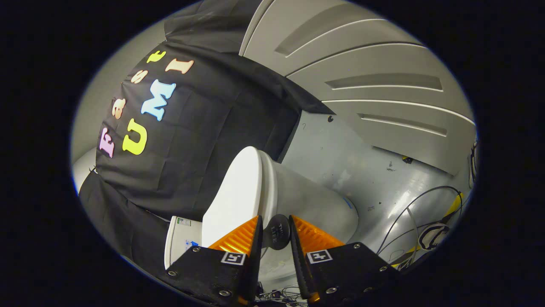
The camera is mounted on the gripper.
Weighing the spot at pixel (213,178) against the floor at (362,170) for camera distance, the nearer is the floor at (362,170).
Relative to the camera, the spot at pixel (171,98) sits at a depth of 30.5 inches.
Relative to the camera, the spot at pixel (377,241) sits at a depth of 10.2 inches.
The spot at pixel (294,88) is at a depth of 33.7 inches.
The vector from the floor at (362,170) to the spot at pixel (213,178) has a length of 40.6 inches.
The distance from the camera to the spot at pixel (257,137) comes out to 42.5 inches.
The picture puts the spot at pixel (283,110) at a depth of 43.7 inches.
